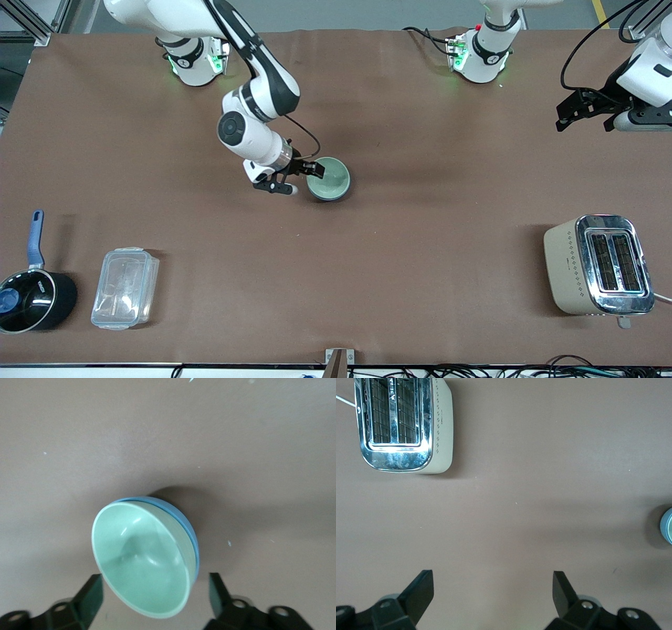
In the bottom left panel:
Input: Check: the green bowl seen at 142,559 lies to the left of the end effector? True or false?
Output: True.
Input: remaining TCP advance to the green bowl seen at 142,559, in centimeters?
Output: The along-axis distance from the fingertips to the green bowl seen at 142,559 works out to 11.6 centimeters.
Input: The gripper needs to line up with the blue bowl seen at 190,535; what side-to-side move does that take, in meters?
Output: Relative to the jaws, the side-to-side position of the blue bowl seen at 190,535 is 0.034 meters right.
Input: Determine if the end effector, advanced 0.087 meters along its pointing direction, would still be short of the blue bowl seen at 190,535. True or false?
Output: False.
